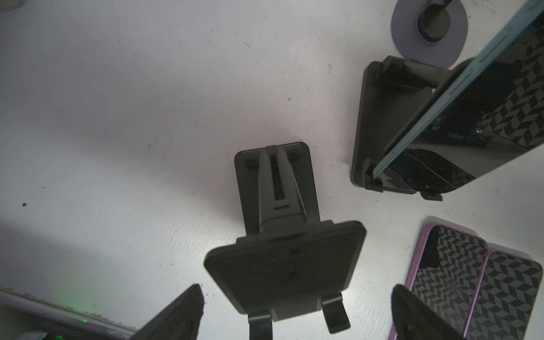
The straight-line distance between the gripper tips and the black stand at pixel (284, 273) is 1.2 cm.
